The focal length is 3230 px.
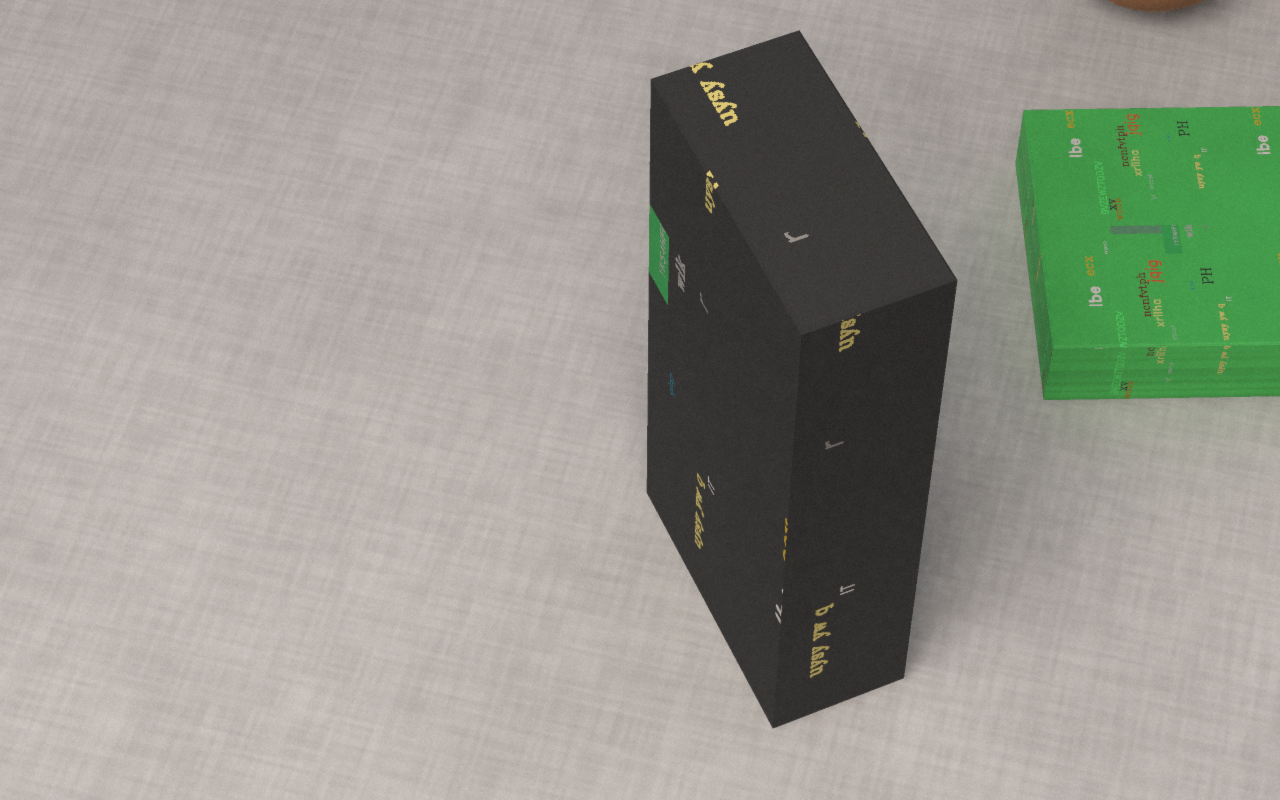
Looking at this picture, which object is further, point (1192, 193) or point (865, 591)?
point (1192, 193)

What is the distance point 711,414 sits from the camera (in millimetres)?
813

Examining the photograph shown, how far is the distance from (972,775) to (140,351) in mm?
271

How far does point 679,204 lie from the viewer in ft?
2.550

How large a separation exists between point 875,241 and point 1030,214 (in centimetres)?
22.0

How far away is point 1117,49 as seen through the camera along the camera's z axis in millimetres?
1005

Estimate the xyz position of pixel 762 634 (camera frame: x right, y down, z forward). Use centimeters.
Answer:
(3.2, 6.1, 83.8)

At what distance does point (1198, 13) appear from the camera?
3.328 feet

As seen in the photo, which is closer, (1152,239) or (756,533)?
(756,533)

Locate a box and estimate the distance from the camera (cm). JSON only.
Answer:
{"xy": [790, 372], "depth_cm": 73.8}

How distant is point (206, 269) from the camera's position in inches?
37.50

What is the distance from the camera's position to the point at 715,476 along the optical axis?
830mm

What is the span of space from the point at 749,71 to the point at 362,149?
0.241 m

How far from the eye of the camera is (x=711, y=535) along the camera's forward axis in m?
0.853

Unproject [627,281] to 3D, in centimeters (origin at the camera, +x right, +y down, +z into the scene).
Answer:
(-0.4, -3.5, 95.1)

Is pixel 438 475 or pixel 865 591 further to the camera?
pixel 438 475

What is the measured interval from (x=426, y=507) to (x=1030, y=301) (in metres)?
0.189

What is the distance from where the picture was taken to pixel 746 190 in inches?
29.28
